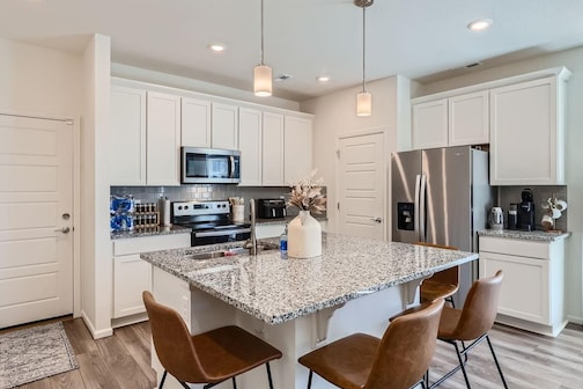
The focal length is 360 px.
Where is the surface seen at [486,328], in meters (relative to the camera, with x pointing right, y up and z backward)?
(1.03, -0.70, -1.88)

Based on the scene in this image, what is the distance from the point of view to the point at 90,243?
3.26 metres

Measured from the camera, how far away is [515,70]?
3713 mm

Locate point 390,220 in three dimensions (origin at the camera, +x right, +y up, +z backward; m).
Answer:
(1.16, -0.30, -4.15)

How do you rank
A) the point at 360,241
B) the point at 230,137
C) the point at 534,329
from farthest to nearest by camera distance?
the point at 230,137, the point at 534,329, the point at 360,241

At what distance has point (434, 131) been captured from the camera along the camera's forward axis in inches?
160

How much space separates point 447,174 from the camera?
3.54 metres

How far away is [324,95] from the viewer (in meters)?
5.04

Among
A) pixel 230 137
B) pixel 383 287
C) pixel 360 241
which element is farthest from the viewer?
pixel 230 137

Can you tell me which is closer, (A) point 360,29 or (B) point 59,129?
(A) point 360,29

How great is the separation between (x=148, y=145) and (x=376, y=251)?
8.71ft

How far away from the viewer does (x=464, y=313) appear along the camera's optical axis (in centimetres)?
177

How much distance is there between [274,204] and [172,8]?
2.59 metres

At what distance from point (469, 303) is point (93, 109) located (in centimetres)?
322

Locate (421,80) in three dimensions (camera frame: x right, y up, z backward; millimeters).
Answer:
(1630, 1427, -4388)

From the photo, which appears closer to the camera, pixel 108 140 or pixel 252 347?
pixel 252 347

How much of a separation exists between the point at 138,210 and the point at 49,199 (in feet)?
2.63

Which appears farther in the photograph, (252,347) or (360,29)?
(360,29)

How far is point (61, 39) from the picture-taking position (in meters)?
3.18

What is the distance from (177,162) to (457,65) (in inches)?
127

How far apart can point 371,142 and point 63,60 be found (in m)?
3.44

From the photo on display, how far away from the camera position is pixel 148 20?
280 cm

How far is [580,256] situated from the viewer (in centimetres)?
335
